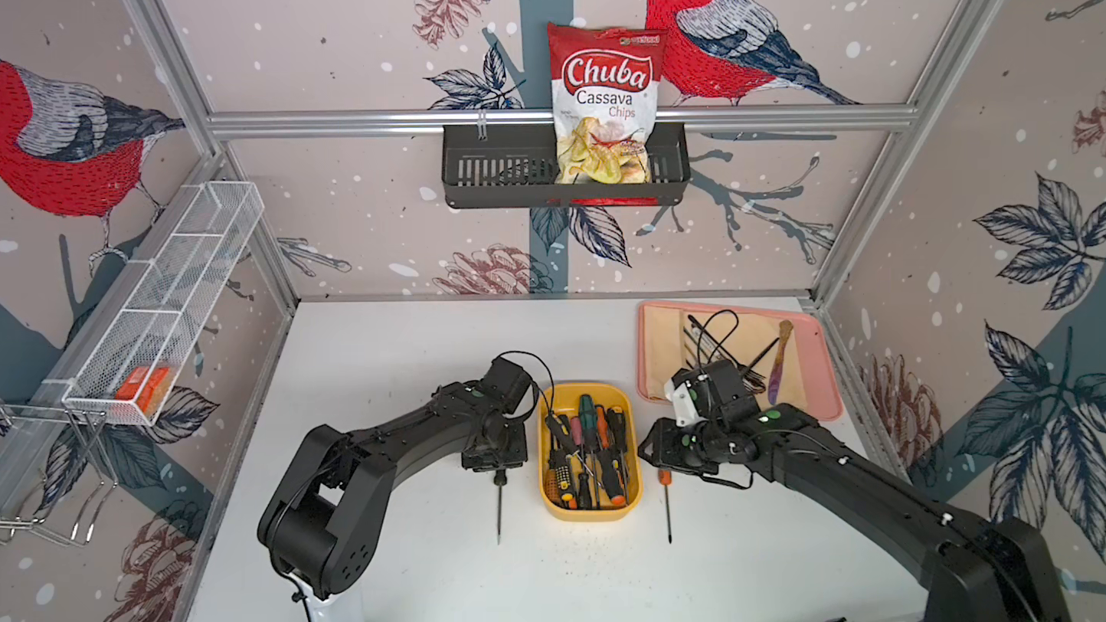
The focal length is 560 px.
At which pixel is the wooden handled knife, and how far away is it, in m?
(786, 325), 1.164 m
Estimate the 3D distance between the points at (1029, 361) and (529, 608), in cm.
78.0
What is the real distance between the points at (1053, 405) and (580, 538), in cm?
66.8
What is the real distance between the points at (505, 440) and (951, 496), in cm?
74.3
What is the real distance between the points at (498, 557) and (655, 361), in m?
0.487
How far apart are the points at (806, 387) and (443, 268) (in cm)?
78.1
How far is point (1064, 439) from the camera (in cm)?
71.7
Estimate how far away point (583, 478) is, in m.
0.929
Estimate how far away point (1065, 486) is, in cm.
71.8
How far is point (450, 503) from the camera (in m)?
0.927
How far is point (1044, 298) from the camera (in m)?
0.730
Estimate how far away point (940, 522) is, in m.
0.464
